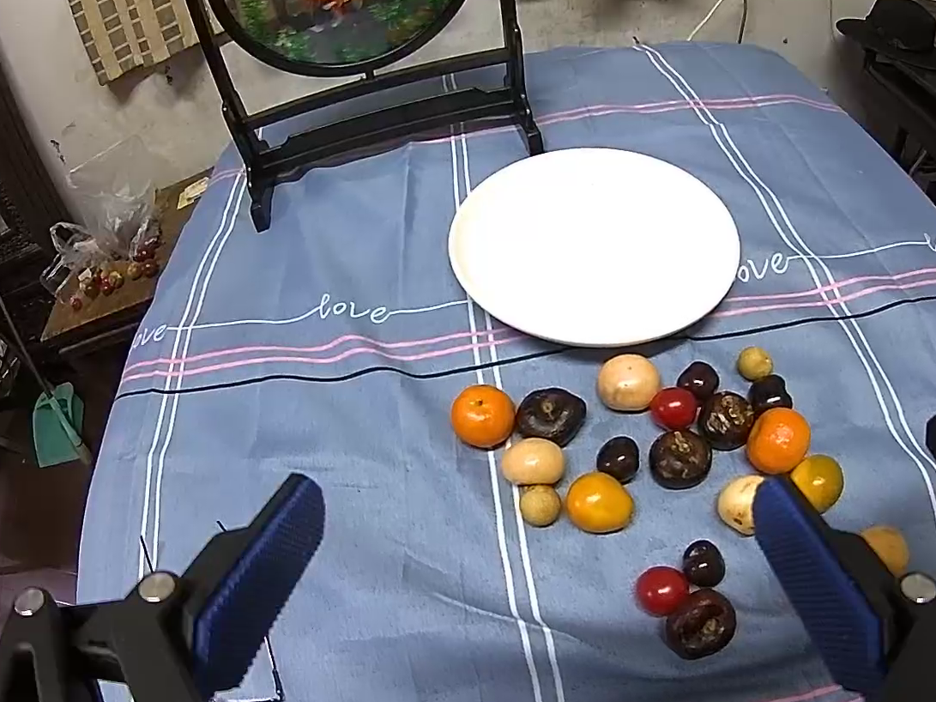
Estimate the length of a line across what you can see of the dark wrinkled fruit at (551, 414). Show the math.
Actual span ≈ 4.5 cm
Edges: (519, 406), (581, 422)
Apparent span = sqrt((581 - 519)^2 + (422 - 406)^2) = 64 px
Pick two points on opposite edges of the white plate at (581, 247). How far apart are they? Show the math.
Actual span ≈ 25.9 cm
Edges: (449, 247), (739, 247)
Apparent span = 739 - 449 = 290 px
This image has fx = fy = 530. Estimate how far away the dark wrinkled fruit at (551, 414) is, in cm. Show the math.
Distance = focal length * actual span / apparent span = 530 * 4.5 / 64 = 37.3 cm
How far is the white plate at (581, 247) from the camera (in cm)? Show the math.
Distance = focal length * actual span / apparent span = 530 * 25.9 / 290 = 47.3 cm
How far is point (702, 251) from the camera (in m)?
0.464
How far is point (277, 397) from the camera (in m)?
0.403
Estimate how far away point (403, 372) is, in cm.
41.3
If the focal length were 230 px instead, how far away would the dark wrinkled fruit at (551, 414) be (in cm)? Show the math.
Distance = focal length * actual span / apparent span = 230 * 4.5 / 64 = 16.2 cm
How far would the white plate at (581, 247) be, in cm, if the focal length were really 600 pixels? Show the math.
Distance = focal length * actual span / apparent span = 600 * 25.9 / 290 = 53.6 cm
